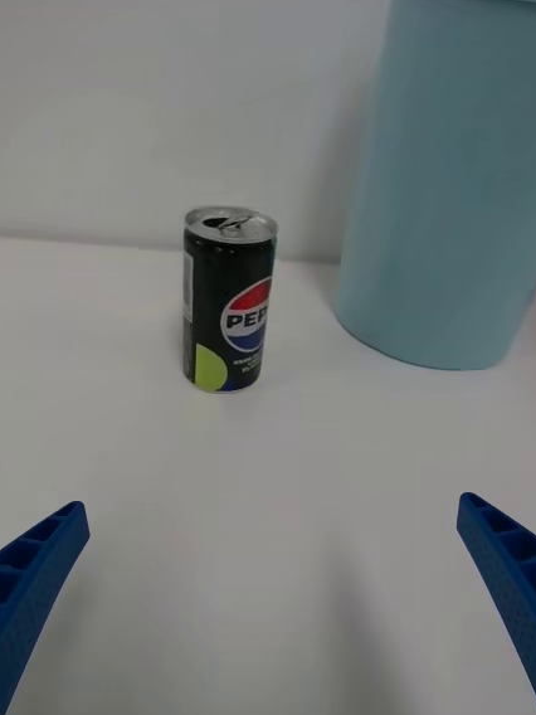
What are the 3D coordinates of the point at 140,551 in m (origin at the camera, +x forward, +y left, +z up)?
(0.215, 0.056, -0.085)

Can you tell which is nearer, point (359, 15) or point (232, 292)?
point (232, 292)

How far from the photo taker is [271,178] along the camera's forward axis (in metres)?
0.46

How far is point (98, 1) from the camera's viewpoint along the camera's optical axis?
38.5 centimetres

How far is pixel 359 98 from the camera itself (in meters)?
0.42

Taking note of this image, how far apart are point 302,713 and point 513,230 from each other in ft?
0.92

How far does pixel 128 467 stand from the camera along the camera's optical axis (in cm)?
25.4

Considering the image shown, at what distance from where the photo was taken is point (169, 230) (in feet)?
1.58

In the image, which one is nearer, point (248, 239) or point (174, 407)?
point (248, 239)

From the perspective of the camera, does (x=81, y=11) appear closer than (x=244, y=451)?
No

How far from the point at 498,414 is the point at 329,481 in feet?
0.47

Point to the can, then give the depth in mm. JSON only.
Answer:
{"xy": [230, 301], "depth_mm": 276}

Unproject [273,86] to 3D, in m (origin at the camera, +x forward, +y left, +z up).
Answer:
(0.417, -0.005, 0.226)

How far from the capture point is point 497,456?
0.29 metres

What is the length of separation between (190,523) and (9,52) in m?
0.40

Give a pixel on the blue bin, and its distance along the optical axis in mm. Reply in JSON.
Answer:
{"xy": [468, 180], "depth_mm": 291}

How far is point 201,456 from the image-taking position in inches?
10.48

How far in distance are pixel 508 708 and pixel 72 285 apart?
39.4cm

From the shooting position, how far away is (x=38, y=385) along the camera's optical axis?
30.1 cm
